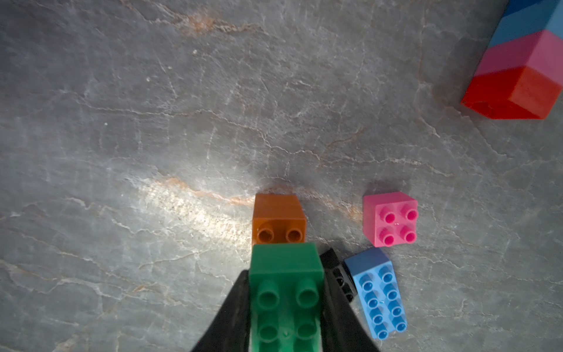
Does a push to the right in the image carry the green brick at (286, 274) toward or away from the pink square studded plastic brick at (390, 209)?

toward

With view-space z negative in front of the camera, would the green brick at (286, 274) or the pink square studded plastic brick at (390, 209) have a z of greater magnitude? Answer the pink square studded plastic brick at (390, 209) or the green brick at (286, 274).

the pink square studded plastic brick

If the green brick at (286, 274) and the light blue brick at (370, 267) swapped places, would the green brick at (286, 274) end up farther from the camera than it is now?

yes

Rejecting the object shown higher in the frame, which of the pink square studded plastic brick at (390, 209) or the light blue brick at (370, 267) would be chosen?

the light blue brick

Suppose the green brick at (286, 274) gets carried past the pink square studded plastic brick at (390, 209) to its far side. Would it go right or left across the image?

right

